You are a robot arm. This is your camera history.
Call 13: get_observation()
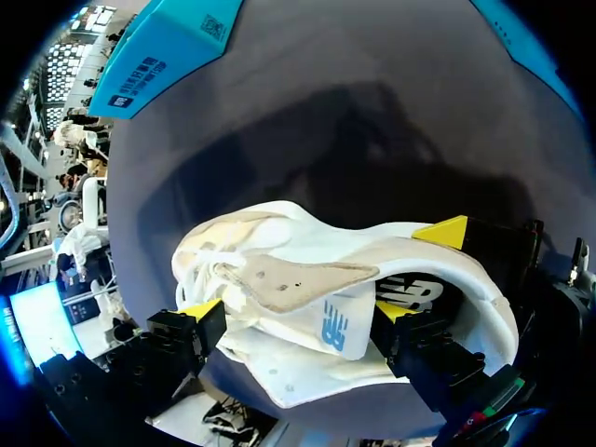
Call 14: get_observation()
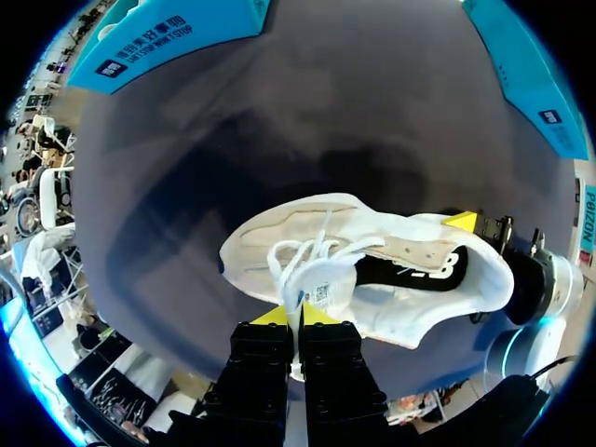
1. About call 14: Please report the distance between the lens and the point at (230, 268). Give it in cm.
16.8 cm or so.
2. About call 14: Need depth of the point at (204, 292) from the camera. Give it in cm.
It's 25.3 cm away.
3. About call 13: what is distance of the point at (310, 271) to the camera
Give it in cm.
I'd estimate 8.0 cm.
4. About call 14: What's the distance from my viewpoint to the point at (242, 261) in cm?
I'd estimate 16.3 cm.
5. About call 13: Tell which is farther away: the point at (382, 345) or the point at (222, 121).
Looks like the point at (222, 121).
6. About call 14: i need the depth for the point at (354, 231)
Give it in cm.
13.9 cm from the camera.
